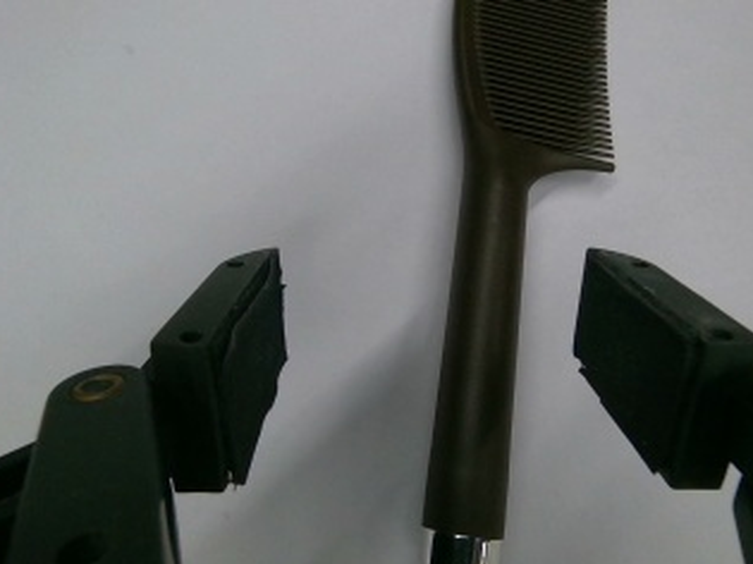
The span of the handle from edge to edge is 1.8 centimeters.
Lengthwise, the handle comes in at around 9.5 centimeters.
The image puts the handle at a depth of 11.8 centimeters.
